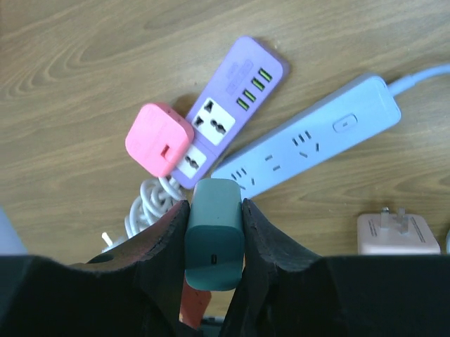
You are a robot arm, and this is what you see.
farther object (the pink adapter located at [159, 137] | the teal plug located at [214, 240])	pink adapter
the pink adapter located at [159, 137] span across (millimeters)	58
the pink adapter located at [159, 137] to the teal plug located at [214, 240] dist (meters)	0.164
